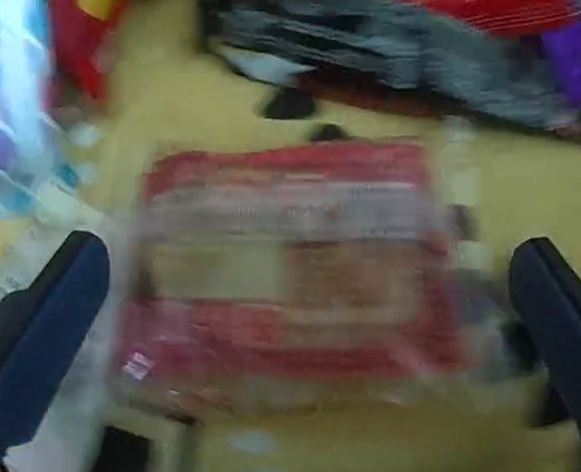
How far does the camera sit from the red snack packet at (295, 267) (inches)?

3.8 inches.

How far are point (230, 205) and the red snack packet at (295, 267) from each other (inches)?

0.7 inches.

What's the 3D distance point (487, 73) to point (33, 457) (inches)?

5.7 inches.

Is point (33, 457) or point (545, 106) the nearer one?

Point (33, 457).

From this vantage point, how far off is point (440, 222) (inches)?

3.9 inches.

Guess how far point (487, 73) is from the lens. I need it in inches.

4.7 inches.

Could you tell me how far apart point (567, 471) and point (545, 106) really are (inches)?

3.8 inches.

